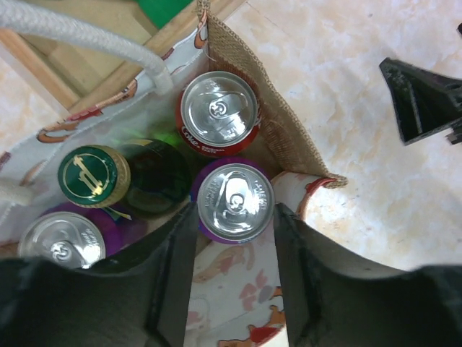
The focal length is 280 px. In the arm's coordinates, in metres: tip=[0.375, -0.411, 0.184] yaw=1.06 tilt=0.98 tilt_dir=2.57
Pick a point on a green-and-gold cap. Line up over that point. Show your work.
Green-and-gold cap: pixel (94, 173)
Spot straight below the gripper: (231, 208)
Gap right in the picture ≈ -0.062 m
Gap up in the picture ≈ 0.016 m
Picture right, in the arm's axes = (cos(yaw), sin(yaw)) = (cos(1.06), sin(1.06)) = (0.489, 0.872)
Picture up, in the arm's axes = (-sin(yaw), cos(yaw)) = (-0.872, 0.489)
Move = gap right × picture right + gap up × picture up = -0.062 × (0.489, 0.872) + 0.016 × (-0.872, 0.489) = (-0.044, -0.046) m
Target = tip + move = (0.375, -0.411) + (-0.044, -0.046) = (0.331, -0.457) m
Distance to move = √((-0.044)² + (-0.046)²) = 0.064 m
Already lined up (within 0.02 m)? 0.064 ≥ 0.02, so no
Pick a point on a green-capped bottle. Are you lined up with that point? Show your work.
Green-capped bottle: pixel (143, 176)
Spot straight below the gripper: (231, 208)
Gap right in the picture ≈ -0.056 m
Gap up in the picture ≈ 0.020 m
Picture right, in the arm's axes = (cos(yaw), sin(yaw)) = (cos(1.06), sin(1.06)) = (0.489, 0.872)
Picture up, in the arm's axes = (-sin(yaw), cos(yaw)) = (-0.872, 0.489)
Move = gap right × picture right + gap up × picture up = -0.056 × (0.489, 0.872) + 0.020 × (-0.872, 0.489) = (-0.045, -0.039) m
Target = tip + move = (0.375, -0.411) + (-0.045, -0.039) = (0.330, -0.450) m
Distance to move = √((-0.045)² + (-0.039)²) = 0.060 m
Lined up (within 0.02 m)? 0.060 ≥ 0.02, so no
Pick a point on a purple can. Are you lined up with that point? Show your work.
Purple can: pixel (232, 191)
Spot straight below the gripper: (231, 208)
Gap right in the picture ≈ 0.000 m
Gap up in the picture ≈ 0.012 m
Picture right, in the arm's axes = (cos(yaw), sin(yaw)) = (cos(1.06), sin(1.06)) = (0.489, 0.872)
Picture up, in the arm's axes = (-sin(yaw), cos(yaw)) = (-0.872, 0.489)
Move = gap right × picture right + gap up × picture up = 0.000 × (0.489, 0.872) + 0.012 × (-0.872, 0.489) = (-0.010, 0.006) m
Target = tip + move = (0.375, -0.411) + (-0.010, 0.006) = (0.365, -0.405) m
Distance to move = √((-0.010)² + 0.006²) = 0.012 m
Lined up (within 0.02 m)? 0.012 < 0.02, so yes
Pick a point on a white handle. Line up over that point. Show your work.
White handle: pixel (23, 17)
Spot straight below the gripper: (231, 208)
Gap right in the picture ≈ -0.071 m
Gap up in the picture ≈ 0.061 m
Picture right, in the arm's axes = (cos(yaw), sin(yaw)) = (cos(1.06), sin(1.06)) = (0.489, 0.872)
Picture up, in the arm's axes = (-sin(yaw), cos(yaw)) = (-0.872, 0.489)
Move = gap right × picture right + gap up × picture up = -0.071 × (0.489, 0.872) + 0.061 × (-0.872, 0.489) = (-0.088, -0.032) m
Target = tip + move = (0.375, -0.411) + (-0.088, -0.032) = (0.287, -0.443) m
Distance to move = √((-0.088)² + (-0.032)²) = 0.094 m
Already lined up (within 0.02 m)? 0.094 ≥ 0.02, so no
